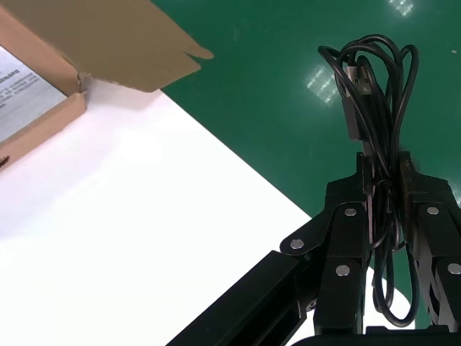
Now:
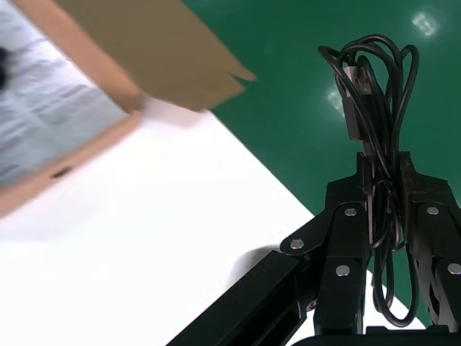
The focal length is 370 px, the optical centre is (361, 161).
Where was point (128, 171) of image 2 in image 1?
[76, 161]
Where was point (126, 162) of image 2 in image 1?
[74, 151]
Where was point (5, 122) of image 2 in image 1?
out of view
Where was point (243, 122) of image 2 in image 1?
[204, 103]
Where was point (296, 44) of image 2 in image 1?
[258, 20]
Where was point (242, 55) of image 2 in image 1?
[199, 33]
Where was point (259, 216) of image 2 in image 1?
[227, 201]
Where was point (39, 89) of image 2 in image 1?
out of view
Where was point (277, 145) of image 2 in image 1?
[243, 127]
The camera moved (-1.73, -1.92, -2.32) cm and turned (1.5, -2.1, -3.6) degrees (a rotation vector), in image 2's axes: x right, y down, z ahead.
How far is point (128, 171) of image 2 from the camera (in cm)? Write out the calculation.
Same point in image 1: (76, 161)
Lens distortion: small
Corrected for the turn = (76, 161) rotated by (-1.5, 2.1, 3.6) degrees = (97, 154)
Shift in x = 97 - 128 = -31 px
Pixels from centre = 97 - 361 = -264 px
Depth = (focal length * move right - pixels from centre * move ahead) / shift = (370 * (-1.73) - (-264) * (-2.32)) / (-31) = (-640.1 - 612.48) / (-31) = -1252.58 / (-31) = 40.4 cm
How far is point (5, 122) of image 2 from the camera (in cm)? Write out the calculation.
Same point in image 1: out of view, so can't triangulate
Depth by eye ≈ 36.8 cm
